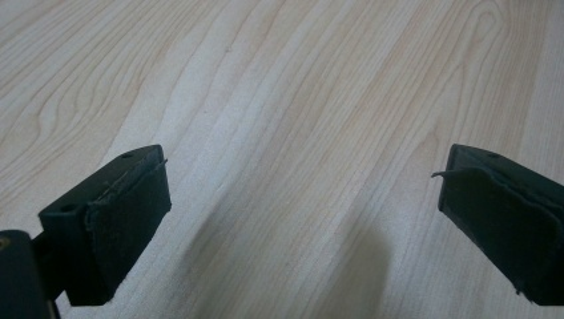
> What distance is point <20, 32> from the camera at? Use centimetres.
around 15.1 cm
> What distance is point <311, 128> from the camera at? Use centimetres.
around 13.6 cm
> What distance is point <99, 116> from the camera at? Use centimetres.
around 13.3 cm
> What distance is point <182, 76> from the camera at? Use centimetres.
around 14.5 cm
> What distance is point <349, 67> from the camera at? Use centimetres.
around 15.4 cm
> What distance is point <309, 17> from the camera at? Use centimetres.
around 16.8 cm
